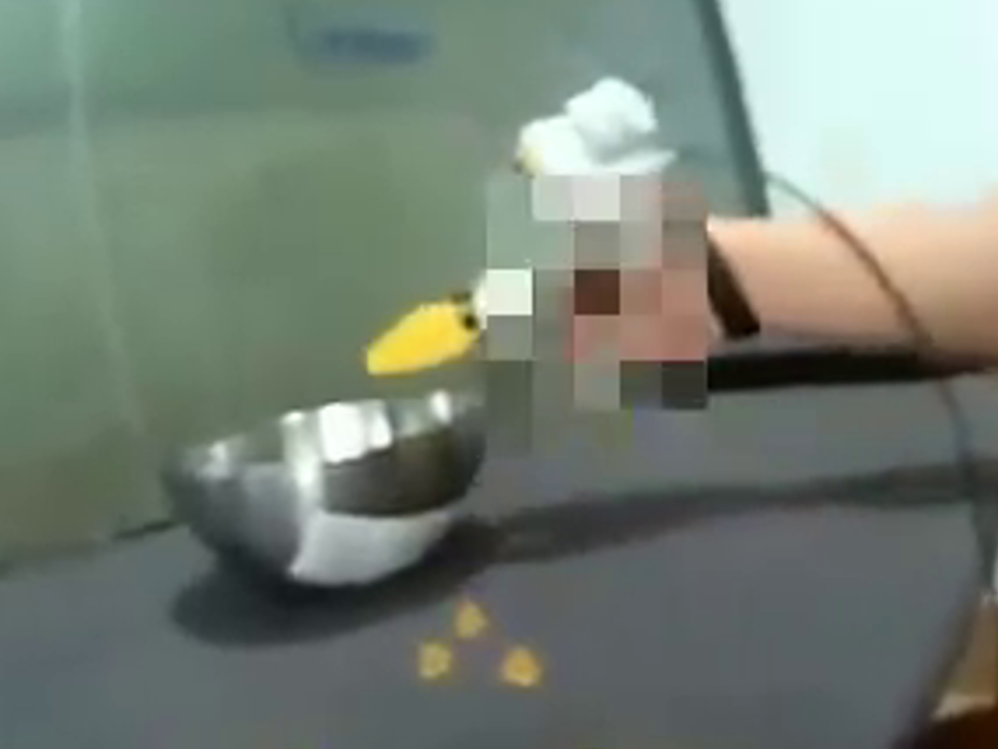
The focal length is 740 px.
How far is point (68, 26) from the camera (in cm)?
66.6
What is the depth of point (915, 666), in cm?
21.5
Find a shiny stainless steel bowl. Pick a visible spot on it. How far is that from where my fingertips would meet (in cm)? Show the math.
Where the fingertips would meet: at (430, 696), depth ≈ 12.4 cm
Shiny stainless steel bowl: at (334, 495), depth ≈ 35.9 cm
Forward = object depth − fingertip depth = 35.9 − 12.4 = 23.5 cm
Right of the fingertips ≈ -5.2 cm
Down from the fingertips ≈ -0.9 cm
Total distance = √(forward² + right² + down²) = √(23.5² + (-5.2)² + (-0.9)²) = 24.1 cm
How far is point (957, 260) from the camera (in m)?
0.298
